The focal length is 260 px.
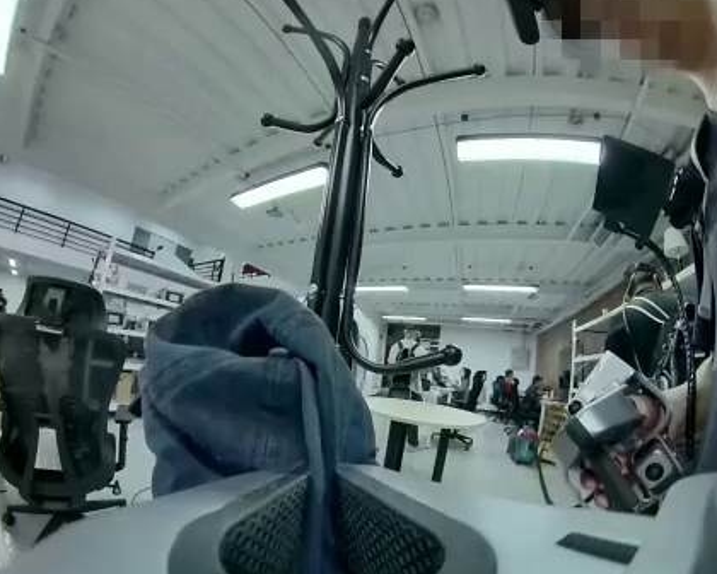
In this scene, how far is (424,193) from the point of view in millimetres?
2969

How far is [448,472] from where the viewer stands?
7.583 ft

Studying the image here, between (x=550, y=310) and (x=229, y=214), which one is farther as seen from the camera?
(x=550, y=310)

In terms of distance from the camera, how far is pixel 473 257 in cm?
420.4

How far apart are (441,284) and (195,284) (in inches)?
172.68

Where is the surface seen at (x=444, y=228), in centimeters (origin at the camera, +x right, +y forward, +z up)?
(117.6, 355.1, 82.0)

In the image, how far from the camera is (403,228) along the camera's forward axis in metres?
3.721

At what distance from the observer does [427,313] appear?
5.617 meters

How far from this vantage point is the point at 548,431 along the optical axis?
321.8 cm

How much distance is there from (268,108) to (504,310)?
5253mm

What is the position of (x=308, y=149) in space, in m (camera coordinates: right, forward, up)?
(-0.454, 2.410, 1.350)

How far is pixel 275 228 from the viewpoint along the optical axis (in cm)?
390.0

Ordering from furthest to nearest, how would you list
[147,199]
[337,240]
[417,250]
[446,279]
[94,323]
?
[446,279], [417,250], [147,199], [94,323], [337,240]

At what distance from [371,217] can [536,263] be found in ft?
9.369

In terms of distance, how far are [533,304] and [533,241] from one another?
7.782ft

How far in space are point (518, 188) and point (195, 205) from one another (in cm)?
401.3

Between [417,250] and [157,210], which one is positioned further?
[417,250]

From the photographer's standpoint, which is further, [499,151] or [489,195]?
[489,195]

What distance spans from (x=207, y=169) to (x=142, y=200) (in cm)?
127.7

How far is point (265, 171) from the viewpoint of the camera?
269.7 centimetres

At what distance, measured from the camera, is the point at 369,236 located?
3925 millimetres

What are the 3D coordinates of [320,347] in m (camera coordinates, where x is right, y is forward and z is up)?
(-0.016, 0.108, -0.026)

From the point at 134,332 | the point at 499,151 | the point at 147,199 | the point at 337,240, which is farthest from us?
the point at 147,199
